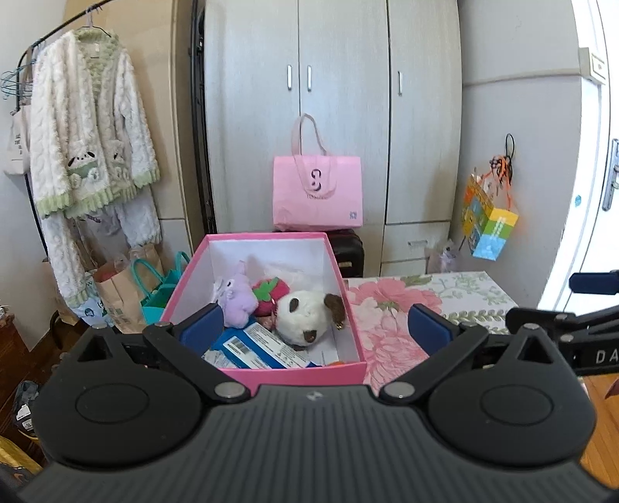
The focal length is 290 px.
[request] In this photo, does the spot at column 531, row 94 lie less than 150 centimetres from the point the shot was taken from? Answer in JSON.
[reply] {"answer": true}
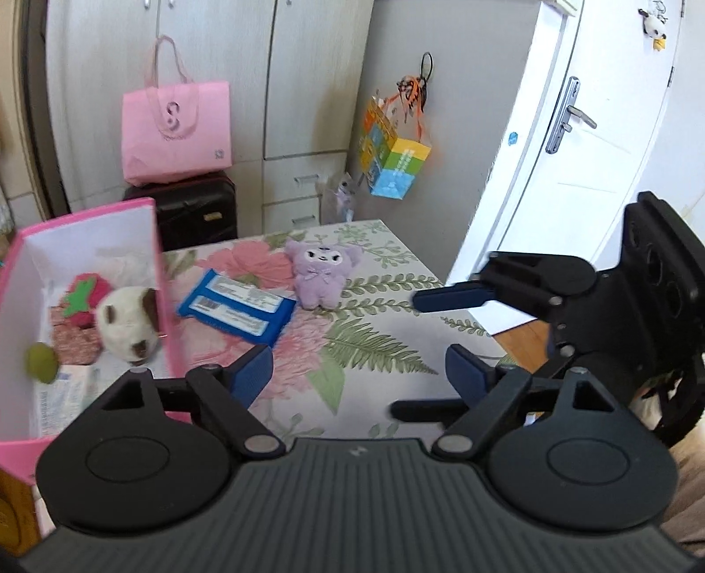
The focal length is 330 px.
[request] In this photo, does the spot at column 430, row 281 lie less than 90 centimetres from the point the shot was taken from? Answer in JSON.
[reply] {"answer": true}
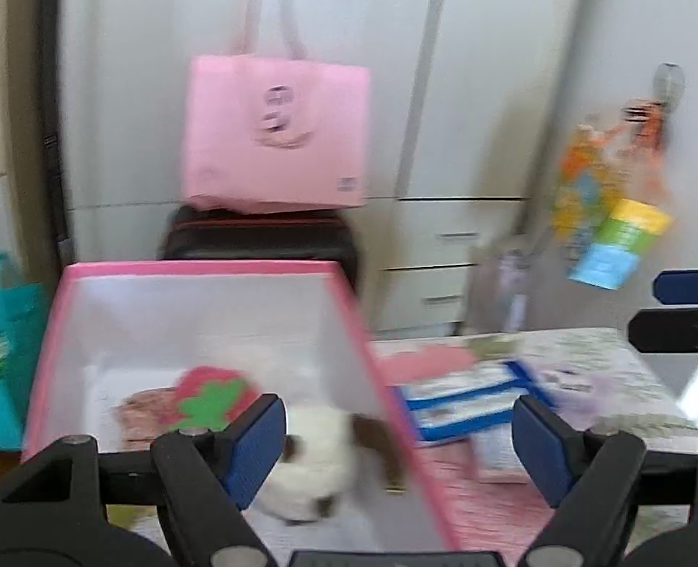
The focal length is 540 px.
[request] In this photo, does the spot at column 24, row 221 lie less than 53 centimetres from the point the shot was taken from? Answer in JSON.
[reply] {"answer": false}
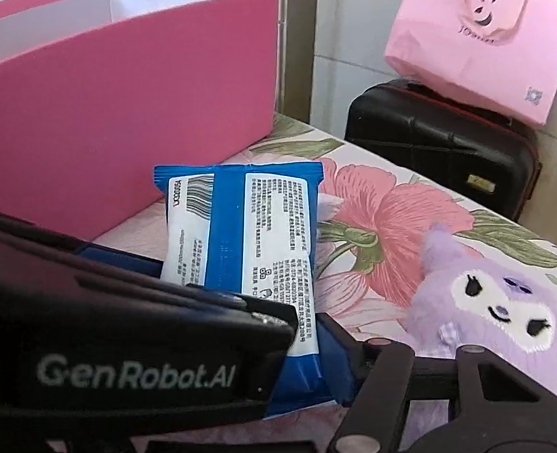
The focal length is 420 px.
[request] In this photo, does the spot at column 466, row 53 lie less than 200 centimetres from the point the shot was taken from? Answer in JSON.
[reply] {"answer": true}
